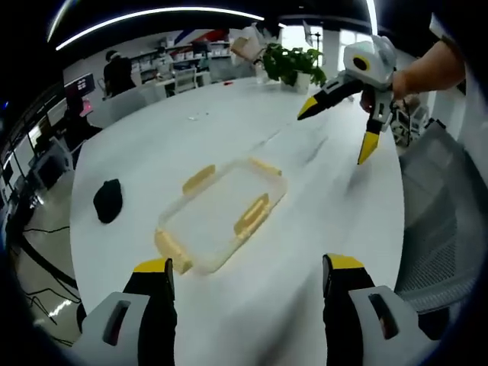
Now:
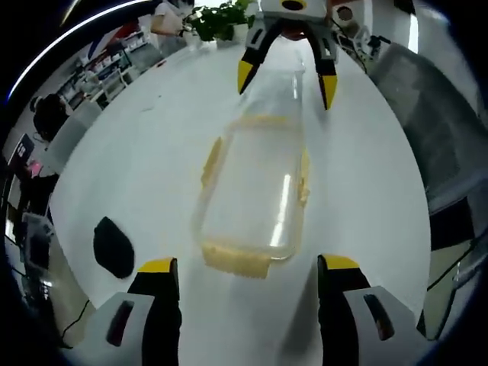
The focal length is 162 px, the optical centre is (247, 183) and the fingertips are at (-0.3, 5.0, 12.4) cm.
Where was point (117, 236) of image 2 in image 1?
[116, 195]
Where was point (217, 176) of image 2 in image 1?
[198, 191]
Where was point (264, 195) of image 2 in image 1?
[219, 221]
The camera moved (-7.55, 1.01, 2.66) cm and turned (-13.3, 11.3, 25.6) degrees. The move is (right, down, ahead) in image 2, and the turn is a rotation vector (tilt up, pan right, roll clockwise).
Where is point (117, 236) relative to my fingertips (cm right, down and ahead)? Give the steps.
Match in image 1: (116, 195)
Lens distortion: too large to triangulate
Depth ~ 15.5 cm
Right of the camera ~ -17.5 cm
Down from the camera ~ 7.1 cm
From the fingertips = (right, down, depth) - fingertips = (-17.5, 7.1, 15.5) - (-0.3, 5.0, 12.4) = (-17.2, 2.1, 3.1) cm
If I closed now, would that point be between the fingertips? no
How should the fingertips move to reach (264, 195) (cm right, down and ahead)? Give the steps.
Match in image 1: (219, 221)
Lens distortion: small
With the camera's turn undone = (219, 221) rotated by (13.3, -11.3, -25.6) degrees = (199, 200)
Parallax in x = 199 - 264 = -65 px
Pixels from centre = 199 - 247 = -48 px
Depth = (focal length * move right - pixels from centre * move ahead) / parallax = (162 * (-7.55) - (-48) * 2.66) / (-65) = (-1223.1 - (-127.68)) / (-65) = -1095.42 / (-65) = 16.9 cm
Right of the camera = (x - centre x) * depth / focal length = (264 - 247) * 16.9 / 162 = 1.8 cm
Down from the camera = (y - centre y) * depth / focal length = (195 - 183) * 16.9 / 162 = 1.3 cm
From the fingertips = (right, down, depth) - fingertips = (1.8, 1.3, 16.9) - (-0.3, 5.0, 12.4) = (2.1, -3.7, 4.5) cm
If I closed now, would that point be between the fingertips? no
